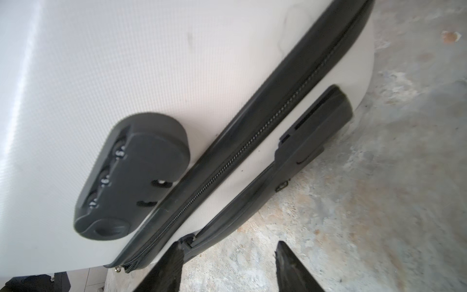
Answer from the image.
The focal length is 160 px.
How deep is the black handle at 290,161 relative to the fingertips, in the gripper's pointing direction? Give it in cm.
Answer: 3.4 cm
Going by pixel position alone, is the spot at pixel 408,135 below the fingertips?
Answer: No
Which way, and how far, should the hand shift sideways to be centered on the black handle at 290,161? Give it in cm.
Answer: Right by 4.5 cm
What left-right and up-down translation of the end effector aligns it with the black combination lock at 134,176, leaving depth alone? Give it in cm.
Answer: Left by 3.8 cm, up by 4.9 cm
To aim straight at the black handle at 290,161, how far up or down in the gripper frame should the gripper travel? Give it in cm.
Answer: Up by 3.6 cm
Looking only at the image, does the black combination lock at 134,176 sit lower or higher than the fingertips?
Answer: Higher
